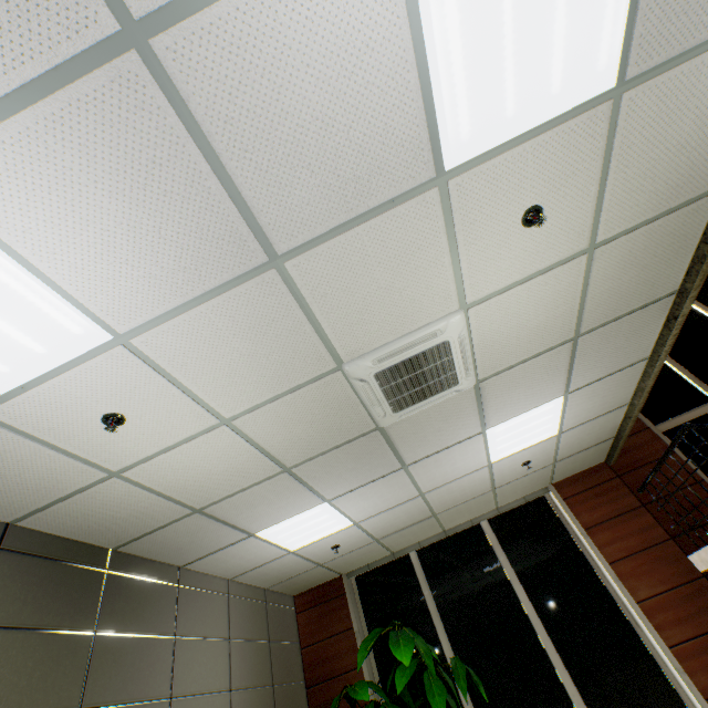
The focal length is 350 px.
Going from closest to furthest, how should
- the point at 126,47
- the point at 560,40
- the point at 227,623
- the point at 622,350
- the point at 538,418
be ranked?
the point at 126,47 < the point at 560,40 < the point at 622,350 < the point at 538,418 < the point at 227,623

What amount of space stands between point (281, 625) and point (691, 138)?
24.5 feet

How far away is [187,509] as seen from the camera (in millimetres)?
3457

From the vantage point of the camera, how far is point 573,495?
594cm

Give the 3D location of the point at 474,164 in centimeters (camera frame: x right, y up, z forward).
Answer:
(65, 102, 191)

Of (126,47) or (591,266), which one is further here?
(591,266)

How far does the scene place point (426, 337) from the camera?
265cm

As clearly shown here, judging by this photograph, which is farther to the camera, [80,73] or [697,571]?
[697,571]

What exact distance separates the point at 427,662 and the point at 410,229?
202 inches

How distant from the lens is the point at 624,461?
236 inches

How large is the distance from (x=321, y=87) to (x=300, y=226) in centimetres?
60

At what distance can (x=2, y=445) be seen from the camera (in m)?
2.31

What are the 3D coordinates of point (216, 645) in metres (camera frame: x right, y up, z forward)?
(-1.67, -3.54, 4.30)

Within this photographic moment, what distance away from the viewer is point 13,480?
255 centimetres

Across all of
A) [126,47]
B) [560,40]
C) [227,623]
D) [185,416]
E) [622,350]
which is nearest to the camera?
[126,47]

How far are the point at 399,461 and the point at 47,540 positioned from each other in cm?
336

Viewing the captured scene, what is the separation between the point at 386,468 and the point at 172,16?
152 inches

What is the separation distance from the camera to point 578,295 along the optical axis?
2877 mm

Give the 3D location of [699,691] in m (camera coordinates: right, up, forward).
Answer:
(4.17, -4.08, 4.27)

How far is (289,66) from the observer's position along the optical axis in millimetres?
1415

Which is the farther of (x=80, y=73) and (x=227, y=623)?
(x=227, y=623)

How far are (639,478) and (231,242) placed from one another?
7.09 m

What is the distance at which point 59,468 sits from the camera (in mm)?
2594
